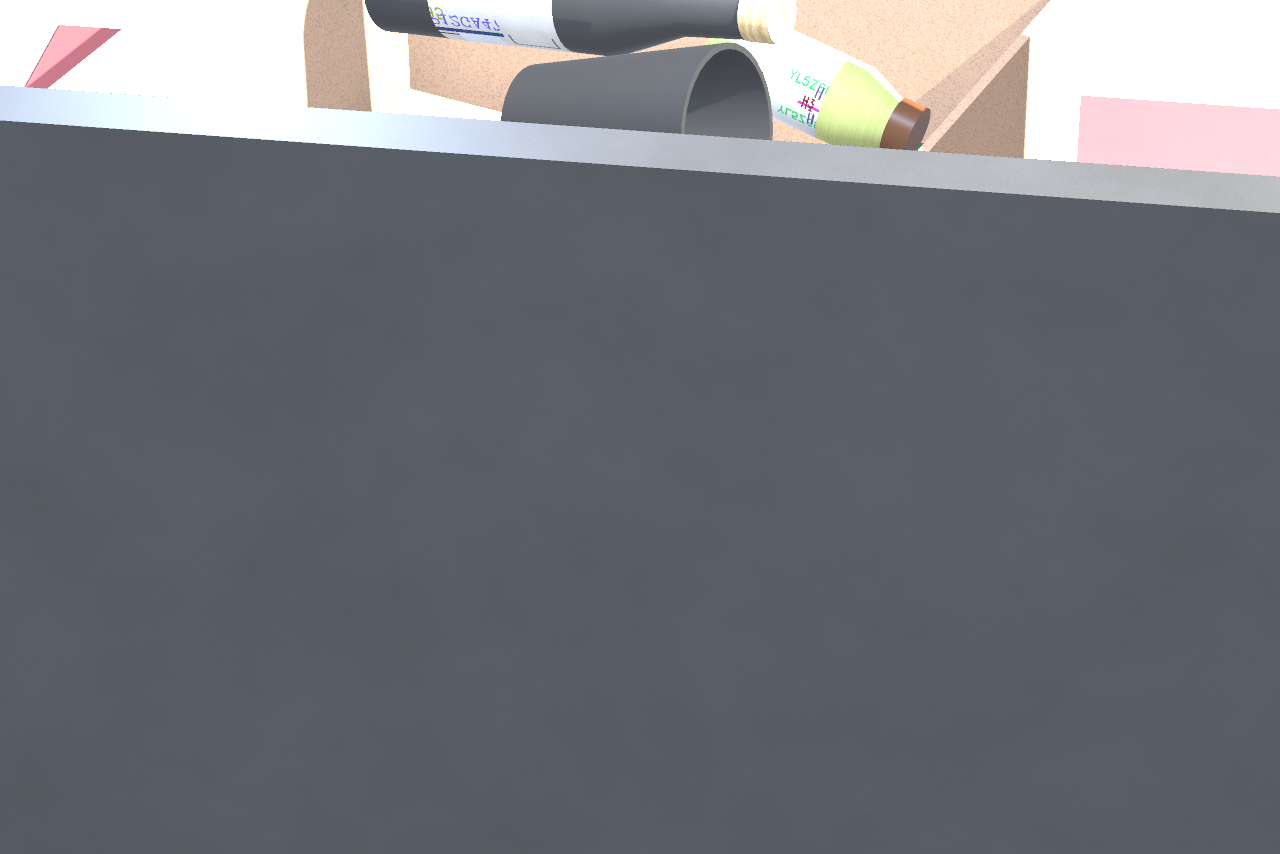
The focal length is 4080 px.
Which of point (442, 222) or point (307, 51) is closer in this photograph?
point (442, 222)

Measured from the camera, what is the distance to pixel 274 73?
213.0cm

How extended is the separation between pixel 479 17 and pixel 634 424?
880 mm

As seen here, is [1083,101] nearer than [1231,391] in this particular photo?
No

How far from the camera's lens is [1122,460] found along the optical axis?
120.9 centimetres

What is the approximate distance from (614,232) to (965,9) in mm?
912

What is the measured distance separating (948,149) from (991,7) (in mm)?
175

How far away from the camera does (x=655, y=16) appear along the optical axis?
2037 millimetres

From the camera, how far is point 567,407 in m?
1.229

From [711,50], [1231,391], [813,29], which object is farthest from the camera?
[813,29]

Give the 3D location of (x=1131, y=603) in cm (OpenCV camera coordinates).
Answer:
(14.9, 5.4, 123.9)

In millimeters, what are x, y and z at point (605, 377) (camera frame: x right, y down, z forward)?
(-10, -15, 1221)

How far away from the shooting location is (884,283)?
118.7 centimetres

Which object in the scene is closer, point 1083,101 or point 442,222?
point 442,222

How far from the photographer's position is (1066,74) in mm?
2044

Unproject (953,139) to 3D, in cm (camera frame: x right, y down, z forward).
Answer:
(14.7, -13.5, 191.6)

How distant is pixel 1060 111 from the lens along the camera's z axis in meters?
2.050

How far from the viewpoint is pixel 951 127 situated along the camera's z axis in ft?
6.265

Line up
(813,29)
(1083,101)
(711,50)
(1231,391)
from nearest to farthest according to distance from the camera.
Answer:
(1231,391) → (711,50) → (813,29) → (1083,101)

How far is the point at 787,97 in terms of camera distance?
204.4 centimetres

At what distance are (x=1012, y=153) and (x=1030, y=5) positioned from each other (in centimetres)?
9.6

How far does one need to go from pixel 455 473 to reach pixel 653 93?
67.8 centimetres

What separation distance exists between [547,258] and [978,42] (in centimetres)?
91.4
